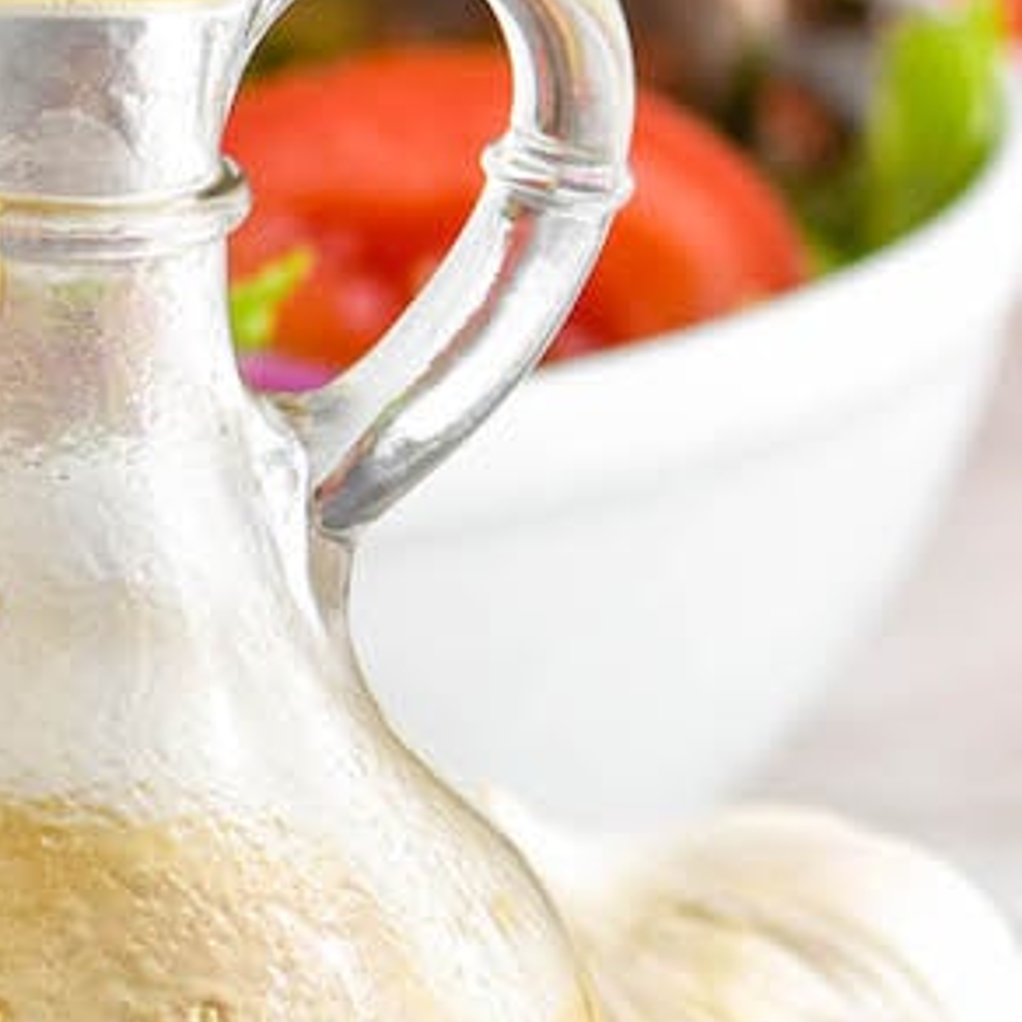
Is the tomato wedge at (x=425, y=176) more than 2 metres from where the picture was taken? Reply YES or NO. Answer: NO
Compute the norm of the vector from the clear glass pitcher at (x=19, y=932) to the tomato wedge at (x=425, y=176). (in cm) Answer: roughly 17.8 centimetres
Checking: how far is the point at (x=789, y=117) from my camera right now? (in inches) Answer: 28.6 inches from the camera.
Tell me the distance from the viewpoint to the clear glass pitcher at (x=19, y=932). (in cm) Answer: 49.2 centimetres, roughly.
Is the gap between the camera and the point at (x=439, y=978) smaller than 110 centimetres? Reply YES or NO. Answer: YES
